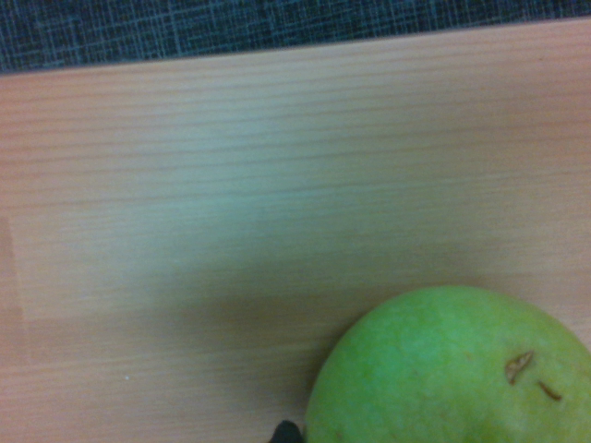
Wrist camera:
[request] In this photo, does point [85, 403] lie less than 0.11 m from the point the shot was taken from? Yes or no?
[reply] no
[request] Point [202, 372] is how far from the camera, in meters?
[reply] Roughly 0.14 m.
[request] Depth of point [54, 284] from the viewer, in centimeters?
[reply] The camera is 14 cm from point [54, 284].
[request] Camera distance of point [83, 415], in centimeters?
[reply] About 15 cm from the camera.
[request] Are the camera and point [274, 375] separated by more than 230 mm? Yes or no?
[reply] no
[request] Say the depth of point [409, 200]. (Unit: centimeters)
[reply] It's 14 cm away.
